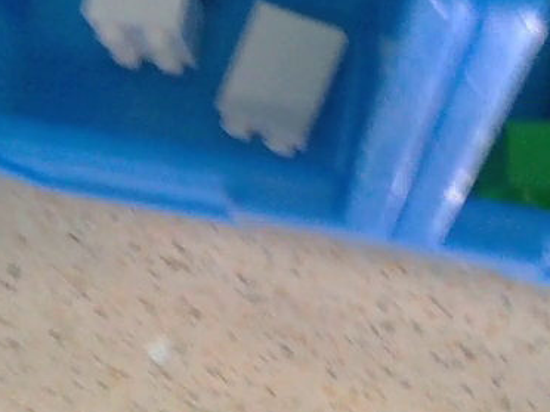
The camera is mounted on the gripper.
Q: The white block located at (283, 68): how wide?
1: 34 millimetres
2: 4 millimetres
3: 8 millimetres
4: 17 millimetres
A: 1
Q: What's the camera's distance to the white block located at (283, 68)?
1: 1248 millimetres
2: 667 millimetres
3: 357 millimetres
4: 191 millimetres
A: 4
